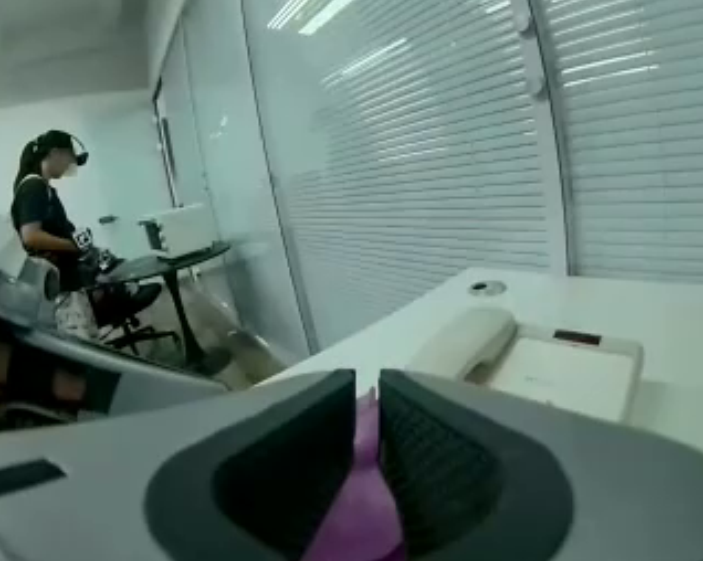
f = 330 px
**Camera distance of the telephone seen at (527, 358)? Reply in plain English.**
About 0.268 meters from the camera.

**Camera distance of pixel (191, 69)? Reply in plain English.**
About 1.908 meters from the camera.

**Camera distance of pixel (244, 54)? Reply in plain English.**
About 1.180 meters from the camera.

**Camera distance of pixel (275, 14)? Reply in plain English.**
About 0.940 meters from the camera.

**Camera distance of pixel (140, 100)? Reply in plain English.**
About 3.405 meters from the camera.

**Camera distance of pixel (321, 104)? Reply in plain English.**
About 0.918 meters from the camera.

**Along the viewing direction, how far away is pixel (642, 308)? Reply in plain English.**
Close to 0.385 meters.

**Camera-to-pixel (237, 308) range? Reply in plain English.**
It's about 2.577 meters away.

